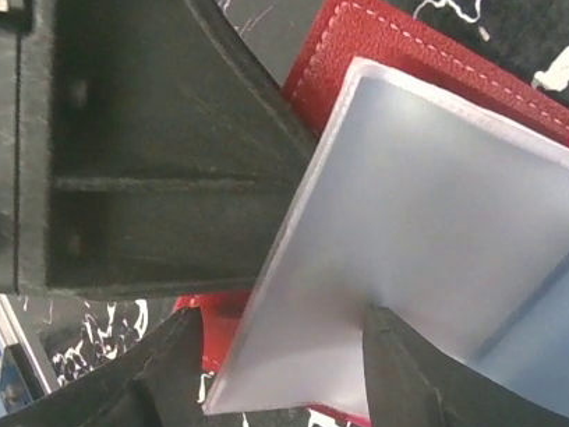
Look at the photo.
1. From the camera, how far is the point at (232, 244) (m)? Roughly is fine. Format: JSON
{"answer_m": 0.13}
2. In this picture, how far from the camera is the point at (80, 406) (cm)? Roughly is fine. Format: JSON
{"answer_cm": 8}
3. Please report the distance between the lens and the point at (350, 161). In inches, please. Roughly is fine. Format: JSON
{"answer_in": 5}
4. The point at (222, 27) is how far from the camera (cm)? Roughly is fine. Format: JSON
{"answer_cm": 12}
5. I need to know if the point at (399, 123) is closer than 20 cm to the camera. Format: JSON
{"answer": true}
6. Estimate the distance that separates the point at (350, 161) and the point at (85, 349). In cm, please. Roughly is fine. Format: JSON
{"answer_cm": 29}
